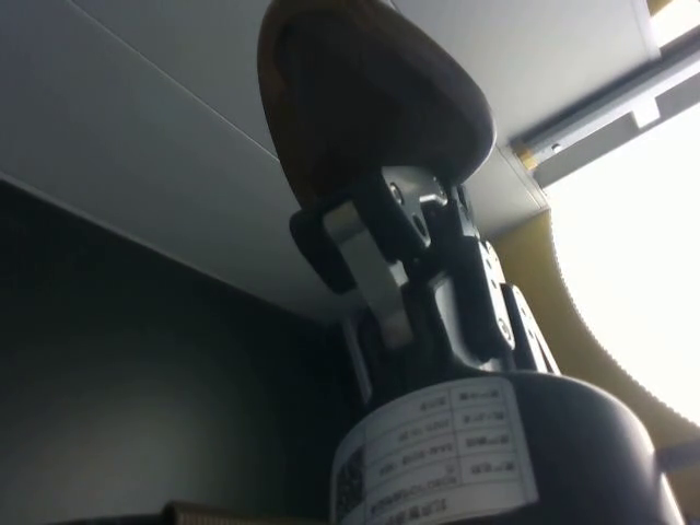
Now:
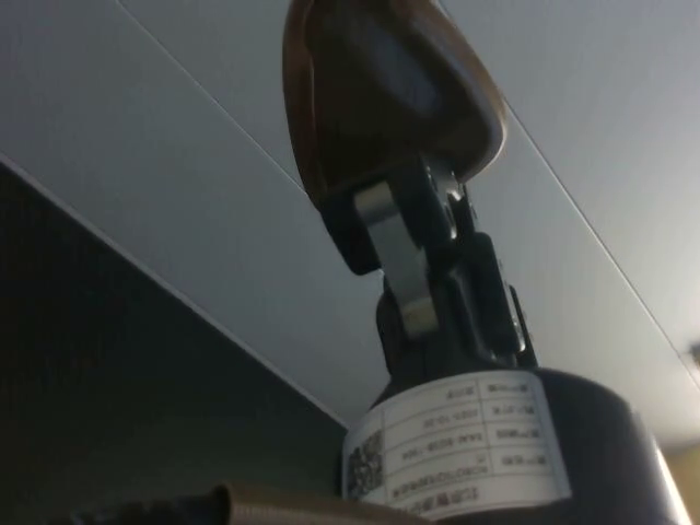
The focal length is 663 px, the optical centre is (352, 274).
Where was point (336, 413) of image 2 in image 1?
[189, 264]
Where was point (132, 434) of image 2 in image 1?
out of view
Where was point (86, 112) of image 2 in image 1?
out of view
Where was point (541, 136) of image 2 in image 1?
out of view
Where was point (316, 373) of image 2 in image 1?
[161, 228]
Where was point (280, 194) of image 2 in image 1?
[78, 40]
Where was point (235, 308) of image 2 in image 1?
[55, 177]
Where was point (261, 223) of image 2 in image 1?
[63, 77]
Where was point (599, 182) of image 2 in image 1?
out of view
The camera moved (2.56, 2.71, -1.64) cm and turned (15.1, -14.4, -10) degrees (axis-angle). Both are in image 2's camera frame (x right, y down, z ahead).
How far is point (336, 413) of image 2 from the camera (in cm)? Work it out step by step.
Same point in image 1: (189, 264)
Lens distortion: small
Without the rotation = (189, 264) rotated by (-15.1, 14.4, 10) degrees = (346, 426)
Parallax in y = 426 - 413 = 13 px
Pixels from centre = 426 - 274 = 152 px
Depth = (focal length * move down - pixels from centre * move ahead) / parallax = (663 * 2.71 - 152 * (-1.64)) / 13 = (1796.73 - (-249.28)) / 13 = 2046.01 / 13 = 157.4 cm
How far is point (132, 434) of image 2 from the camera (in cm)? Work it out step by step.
Same point in image 1: out of view, so can't triangulate
Estimated depth ~ 116.3 cm
